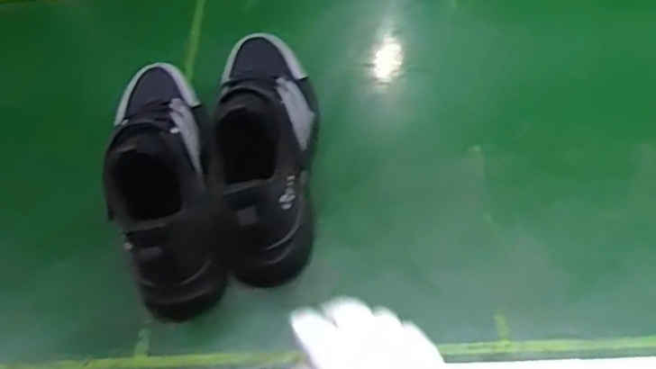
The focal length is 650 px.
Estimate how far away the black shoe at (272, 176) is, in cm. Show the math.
Edge pixels: (269, 33), (261, 286)
Real size across the view ≈ 24.9 cm
Size in the image = sqrt((269 - 261)^2 + (286 - 33)^2) = 253 px
Distance = focal length * real size / size in the image = 650 * 24.9 / 253 = 64.0 cm
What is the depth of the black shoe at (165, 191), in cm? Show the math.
Edge pixels: (143, 67), (178, 321)
Real size across the view ≈ 24.7 cm
Size in the image = sqrt((178 - 143)^2 + (321 - 67)^2) = 256 px
Distance = focal length * real size / size in the image = 650 * 24.7 / 256 = 62.7 cm
